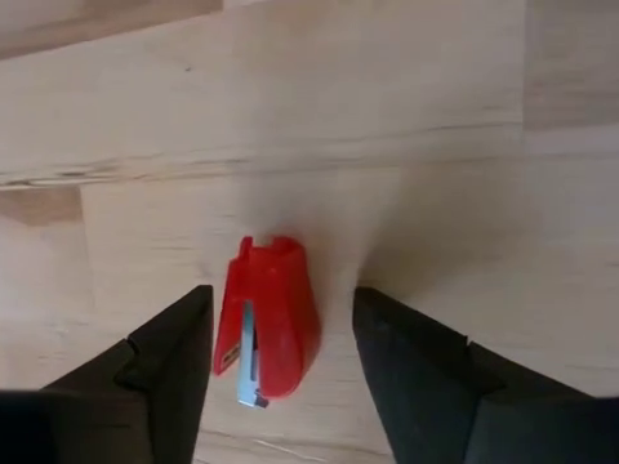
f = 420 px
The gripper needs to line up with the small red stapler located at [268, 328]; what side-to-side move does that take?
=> left by 8mm
